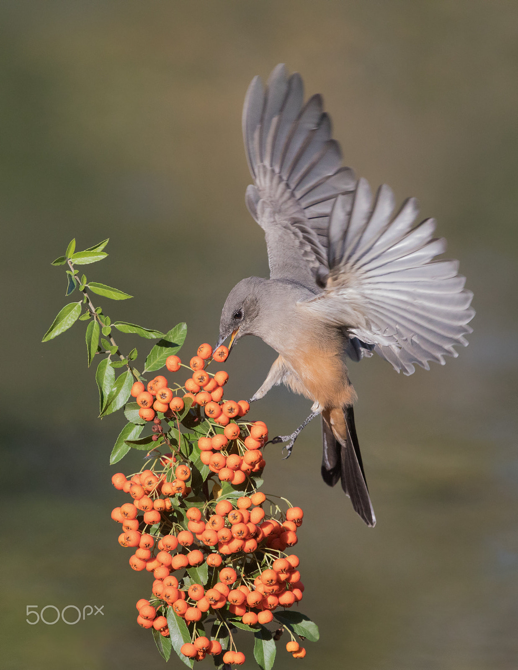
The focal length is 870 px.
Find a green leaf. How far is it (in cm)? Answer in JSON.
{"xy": [178, 635], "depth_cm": 46.3}
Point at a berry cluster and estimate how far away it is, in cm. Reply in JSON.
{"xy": [207, 519], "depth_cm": 46.6}
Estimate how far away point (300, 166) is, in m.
0.691
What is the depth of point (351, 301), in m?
0.559
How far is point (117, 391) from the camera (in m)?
0.475
